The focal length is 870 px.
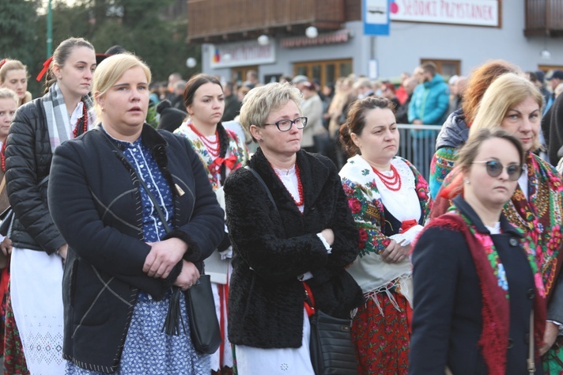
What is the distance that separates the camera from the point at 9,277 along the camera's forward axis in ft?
20.4

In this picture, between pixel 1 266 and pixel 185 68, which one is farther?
pixel 185 68

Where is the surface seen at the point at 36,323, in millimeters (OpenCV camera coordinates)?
(-1418, 786, 5067)

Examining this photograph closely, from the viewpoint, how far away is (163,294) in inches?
153

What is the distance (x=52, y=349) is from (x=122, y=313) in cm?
141

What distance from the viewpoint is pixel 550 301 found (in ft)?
13.0

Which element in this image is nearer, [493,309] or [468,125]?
[493,309]

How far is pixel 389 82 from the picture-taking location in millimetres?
18174

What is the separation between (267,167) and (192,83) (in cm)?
239

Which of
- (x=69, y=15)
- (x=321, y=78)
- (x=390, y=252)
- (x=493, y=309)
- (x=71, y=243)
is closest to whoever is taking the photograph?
(x=493, y=309)

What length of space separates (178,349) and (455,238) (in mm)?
1388

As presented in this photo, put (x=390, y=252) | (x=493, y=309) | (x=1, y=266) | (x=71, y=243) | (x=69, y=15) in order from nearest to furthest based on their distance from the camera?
(x=493, y=309)
(x=71, y=243)
(x=390, y=252)
(x=1, y=266)
(x=69, y=15)

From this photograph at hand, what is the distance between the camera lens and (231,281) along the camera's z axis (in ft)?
15.0

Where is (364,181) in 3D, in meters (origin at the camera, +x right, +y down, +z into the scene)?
(0.47, -0.03, 4.93)

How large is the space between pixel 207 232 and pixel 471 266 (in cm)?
129

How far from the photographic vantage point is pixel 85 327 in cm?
384

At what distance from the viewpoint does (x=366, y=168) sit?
196 inches

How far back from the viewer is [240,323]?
4331mm

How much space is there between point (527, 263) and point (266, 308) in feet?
4.71

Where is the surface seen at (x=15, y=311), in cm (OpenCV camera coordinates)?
(-161, 75, 529)

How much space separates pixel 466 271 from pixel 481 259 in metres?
0.07

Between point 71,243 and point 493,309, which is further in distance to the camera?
point 71,243

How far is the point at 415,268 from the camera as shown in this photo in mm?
3324
